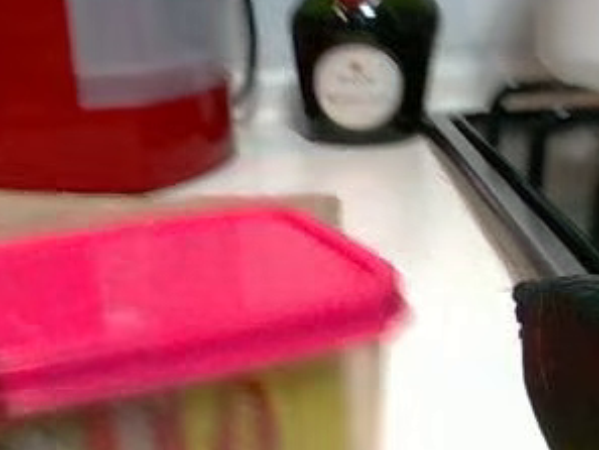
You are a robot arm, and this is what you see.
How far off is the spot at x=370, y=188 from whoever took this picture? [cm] Close to 46.3 centimetres.
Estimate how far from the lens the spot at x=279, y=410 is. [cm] 14.2 centimetres or so.
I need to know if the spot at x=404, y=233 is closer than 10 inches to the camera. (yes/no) No
